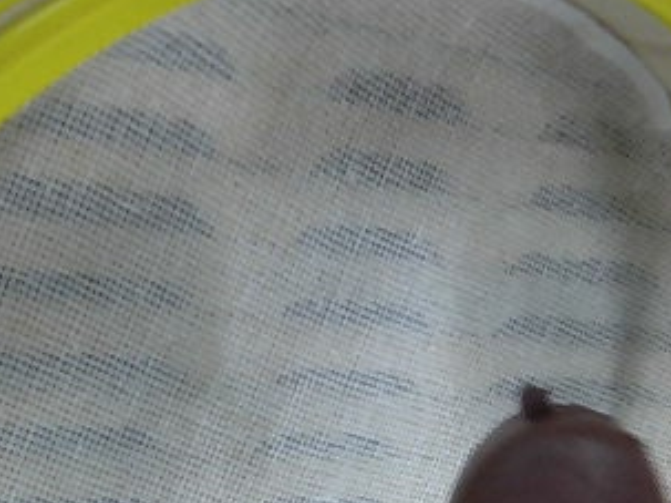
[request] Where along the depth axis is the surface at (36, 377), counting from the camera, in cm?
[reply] 17.8
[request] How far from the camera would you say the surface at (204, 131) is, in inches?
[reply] 7.2
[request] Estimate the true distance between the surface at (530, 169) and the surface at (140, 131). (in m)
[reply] 0.082
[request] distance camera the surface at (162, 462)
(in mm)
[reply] 192
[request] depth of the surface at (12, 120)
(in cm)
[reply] 16.4
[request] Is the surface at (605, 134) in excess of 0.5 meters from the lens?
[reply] No
